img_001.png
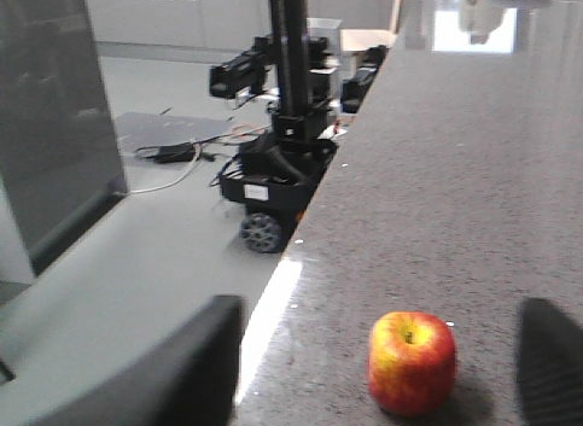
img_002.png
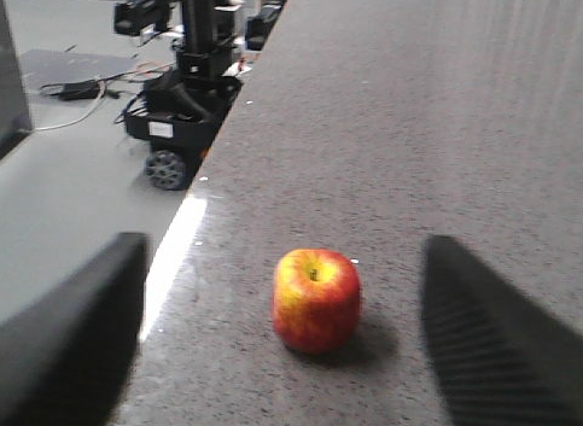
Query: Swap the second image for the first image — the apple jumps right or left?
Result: right
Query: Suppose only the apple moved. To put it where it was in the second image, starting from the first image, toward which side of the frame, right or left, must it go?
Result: left
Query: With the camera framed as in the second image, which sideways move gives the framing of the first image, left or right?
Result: left
